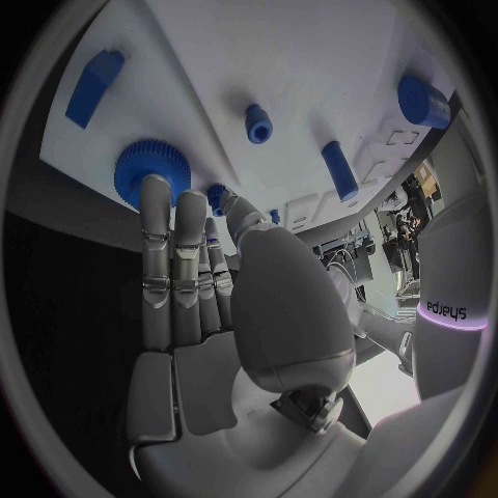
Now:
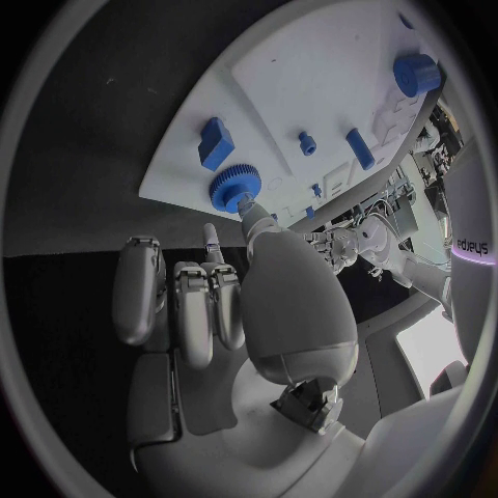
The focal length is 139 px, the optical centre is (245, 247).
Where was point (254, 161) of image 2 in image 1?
[179, 139]
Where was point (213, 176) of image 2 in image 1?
[120, 147]
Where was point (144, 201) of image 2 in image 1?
[49, 164]
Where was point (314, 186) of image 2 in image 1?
[273, 212]
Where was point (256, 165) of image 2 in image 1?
[183, 148]
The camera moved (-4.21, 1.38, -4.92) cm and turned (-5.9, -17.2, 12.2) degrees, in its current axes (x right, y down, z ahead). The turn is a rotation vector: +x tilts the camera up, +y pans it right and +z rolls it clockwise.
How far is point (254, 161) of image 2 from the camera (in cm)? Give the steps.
Same point in image 1: (179, 139)
Lens distortion: too large to triangulate
Depth: about 13.1 cm
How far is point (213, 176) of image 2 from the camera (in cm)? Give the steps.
Same point in image 1: (120, 147)
Lens distortion: too large to triangulate
Depth: about 12.9 cm
